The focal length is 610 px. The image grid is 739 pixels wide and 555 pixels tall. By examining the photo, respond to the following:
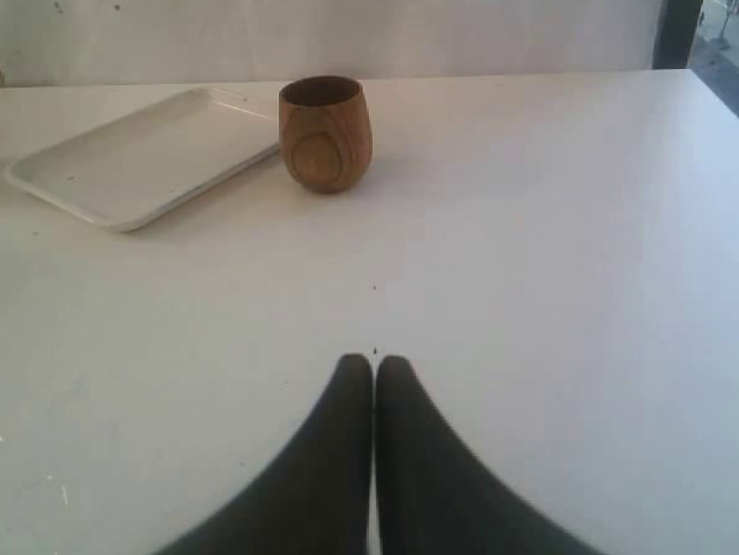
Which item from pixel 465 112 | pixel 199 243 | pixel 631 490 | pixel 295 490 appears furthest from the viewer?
pixel 465 112

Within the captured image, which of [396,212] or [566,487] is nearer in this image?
[566,487]

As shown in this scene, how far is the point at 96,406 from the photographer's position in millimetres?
318

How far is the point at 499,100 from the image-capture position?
0.609m

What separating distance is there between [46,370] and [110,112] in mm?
391

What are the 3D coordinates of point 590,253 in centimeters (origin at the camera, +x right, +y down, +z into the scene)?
(14.3, -1.6, 39.6)

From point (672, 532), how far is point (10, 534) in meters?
0.273

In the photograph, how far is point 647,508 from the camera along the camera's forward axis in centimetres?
25.5

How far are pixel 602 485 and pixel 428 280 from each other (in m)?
0.159

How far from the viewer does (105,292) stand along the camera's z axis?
0.392 m

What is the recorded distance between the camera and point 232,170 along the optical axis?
50.3 cm

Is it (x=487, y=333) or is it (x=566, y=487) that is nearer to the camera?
(x=566, y=487)

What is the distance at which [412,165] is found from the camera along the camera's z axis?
508 mm

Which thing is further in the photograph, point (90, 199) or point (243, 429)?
point (90, 199)

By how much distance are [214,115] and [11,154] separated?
0.190 meters

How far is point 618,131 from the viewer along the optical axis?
53.7 cm

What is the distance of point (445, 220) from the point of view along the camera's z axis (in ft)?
1.436

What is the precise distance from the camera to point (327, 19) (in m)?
0.637

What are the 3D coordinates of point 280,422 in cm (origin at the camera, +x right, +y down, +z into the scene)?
(-4.4, 7.1, 30.1)

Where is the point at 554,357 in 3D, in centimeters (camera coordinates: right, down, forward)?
(9.8, 4.2, 32.5)

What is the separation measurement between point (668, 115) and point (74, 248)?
0.514 m

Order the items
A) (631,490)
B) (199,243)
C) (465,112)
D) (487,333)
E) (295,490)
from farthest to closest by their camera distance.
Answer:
1. (465,112)
2. (199,243)
3. (487,333)
4. (631,490)
5. (295,490)

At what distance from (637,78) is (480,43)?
6.52 inches
